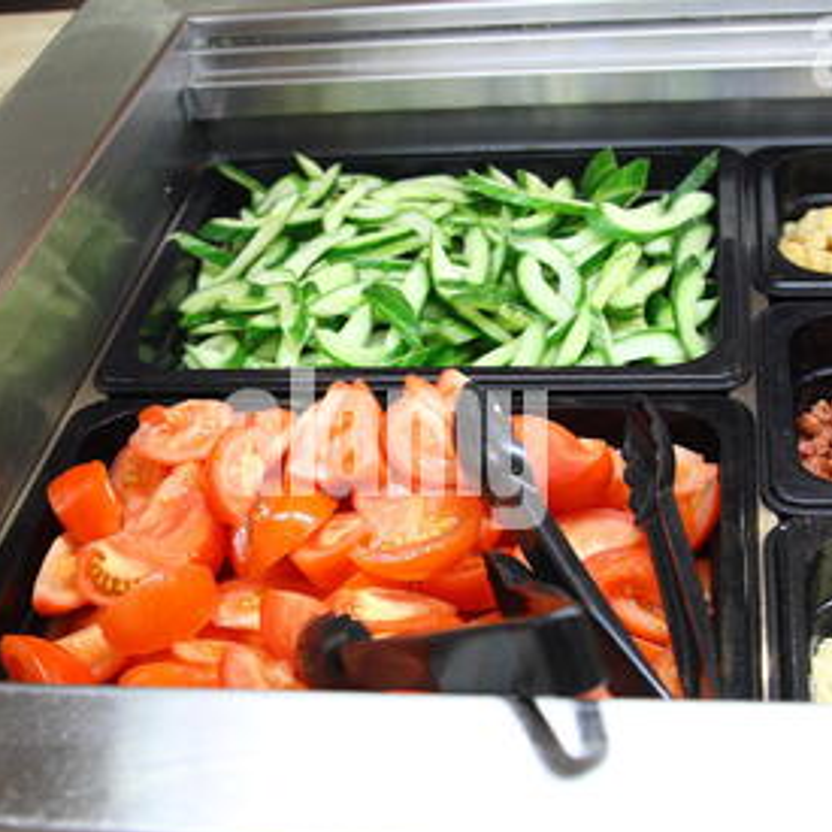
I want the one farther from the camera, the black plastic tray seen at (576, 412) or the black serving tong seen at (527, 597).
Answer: black plastic tray
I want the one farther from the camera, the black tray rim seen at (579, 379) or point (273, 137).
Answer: point (273, 137)
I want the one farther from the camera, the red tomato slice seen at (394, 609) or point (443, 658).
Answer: red tomato slice seen at (394, 609)
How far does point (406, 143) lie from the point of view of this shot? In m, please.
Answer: 1.228
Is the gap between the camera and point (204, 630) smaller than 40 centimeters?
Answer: Nope.
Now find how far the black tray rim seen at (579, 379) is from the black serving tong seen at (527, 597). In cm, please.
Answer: 24.5
